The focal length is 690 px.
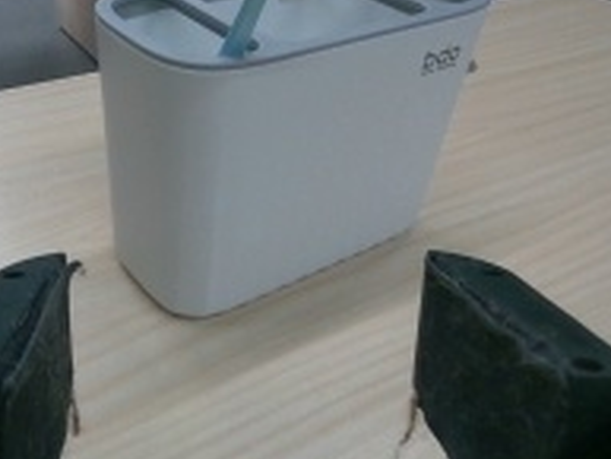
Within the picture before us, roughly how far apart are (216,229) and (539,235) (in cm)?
18.2

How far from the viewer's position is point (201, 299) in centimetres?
26.4

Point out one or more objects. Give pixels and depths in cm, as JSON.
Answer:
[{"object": "white toothbrush holder", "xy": [283, 134], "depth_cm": 23.6}]

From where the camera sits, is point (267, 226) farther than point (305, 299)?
No

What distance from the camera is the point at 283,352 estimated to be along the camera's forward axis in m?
0.267

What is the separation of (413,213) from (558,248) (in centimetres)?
7.4

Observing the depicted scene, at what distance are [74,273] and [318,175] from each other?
0.114 metres

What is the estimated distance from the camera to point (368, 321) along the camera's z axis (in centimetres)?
28.9

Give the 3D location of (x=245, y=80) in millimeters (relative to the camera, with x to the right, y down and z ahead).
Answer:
(-19, -45, 211)

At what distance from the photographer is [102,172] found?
354mm

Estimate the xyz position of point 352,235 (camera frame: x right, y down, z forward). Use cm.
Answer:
(1.9, 0.3, 30.6)

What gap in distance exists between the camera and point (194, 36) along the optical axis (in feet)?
0.817

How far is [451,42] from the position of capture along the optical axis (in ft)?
0.895

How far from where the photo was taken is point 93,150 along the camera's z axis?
370mm

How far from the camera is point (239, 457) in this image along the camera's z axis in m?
0.227

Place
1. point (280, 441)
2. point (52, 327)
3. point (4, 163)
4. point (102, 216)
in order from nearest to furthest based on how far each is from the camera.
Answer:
point (52, 327), point (280, 441), point (102, 216), point (4, 163)

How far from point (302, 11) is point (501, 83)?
0.759 ft

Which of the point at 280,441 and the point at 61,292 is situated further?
the point at 280,441
